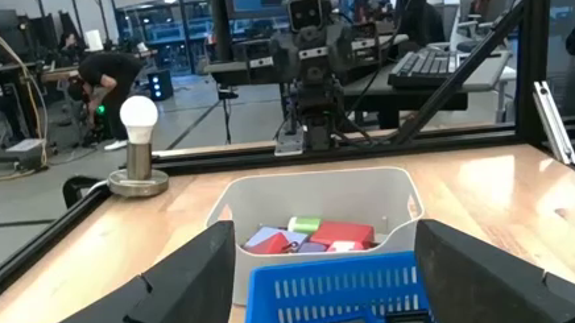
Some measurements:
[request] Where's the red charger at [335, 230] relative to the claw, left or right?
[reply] Right, I think.
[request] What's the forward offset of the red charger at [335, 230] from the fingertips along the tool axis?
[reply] Approx. 30.5cm.
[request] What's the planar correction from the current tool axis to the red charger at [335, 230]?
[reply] The gripper should go 4.3cm to the right and 16.9cm down.
